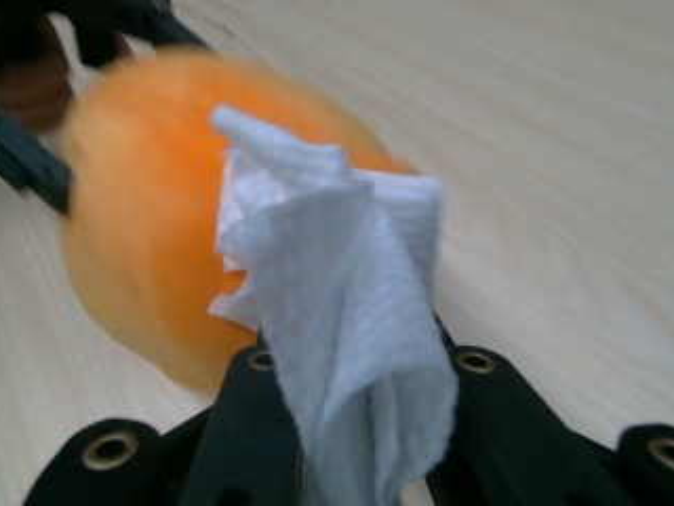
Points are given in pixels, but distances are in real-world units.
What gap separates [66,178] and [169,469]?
0.113m

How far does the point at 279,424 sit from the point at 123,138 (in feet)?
0.336

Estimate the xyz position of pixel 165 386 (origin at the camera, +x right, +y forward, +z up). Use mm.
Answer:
(-74, 191, -57)

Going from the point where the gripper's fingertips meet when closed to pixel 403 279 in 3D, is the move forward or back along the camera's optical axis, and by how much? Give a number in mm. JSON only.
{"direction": "back", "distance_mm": 44}

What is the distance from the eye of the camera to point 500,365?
0.254 ft

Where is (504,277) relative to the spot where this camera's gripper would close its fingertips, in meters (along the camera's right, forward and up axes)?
(0.074, 0.095, -0.004)

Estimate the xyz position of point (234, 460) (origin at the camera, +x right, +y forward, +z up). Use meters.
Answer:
(-0.012, 0.055, -0.025)

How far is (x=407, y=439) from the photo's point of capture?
0.210ft

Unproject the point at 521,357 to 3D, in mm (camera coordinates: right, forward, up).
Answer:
(72, 186, -41)

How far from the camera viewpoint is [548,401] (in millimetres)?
174

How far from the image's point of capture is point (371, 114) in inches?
11.27

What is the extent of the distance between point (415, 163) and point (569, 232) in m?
0.084

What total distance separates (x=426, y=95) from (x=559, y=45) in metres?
0.097

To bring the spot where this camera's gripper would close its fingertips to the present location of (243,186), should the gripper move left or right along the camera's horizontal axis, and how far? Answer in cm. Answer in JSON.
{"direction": "left", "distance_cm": 1.9}

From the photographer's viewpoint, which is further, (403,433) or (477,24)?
(477,24)

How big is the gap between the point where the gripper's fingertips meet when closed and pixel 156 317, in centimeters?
4.8

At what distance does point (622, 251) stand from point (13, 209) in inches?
13.10

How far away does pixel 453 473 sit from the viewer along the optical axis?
66mm

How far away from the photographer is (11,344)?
0.690 ft

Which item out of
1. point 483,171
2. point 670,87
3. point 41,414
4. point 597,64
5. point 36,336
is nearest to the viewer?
point 41,414

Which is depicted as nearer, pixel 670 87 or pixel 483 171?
pixel 483 171

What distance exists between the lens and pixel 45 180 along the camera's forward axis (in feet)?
0.451

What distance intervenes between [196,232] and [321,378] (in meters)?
0.055

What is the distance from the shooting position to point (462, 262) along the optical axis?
0.215m

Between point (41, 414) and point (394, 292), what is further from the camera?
point (41, 414)

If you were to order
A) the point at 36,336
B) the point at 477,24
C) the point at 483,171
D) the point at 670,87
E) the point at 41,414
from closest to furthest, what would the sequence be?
1. the point at 41,414
2. the point at 36,336
3. the point at 483,171
4. the point at 670,87
5. the point at 477,24

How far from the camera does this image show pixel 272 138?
0.090m
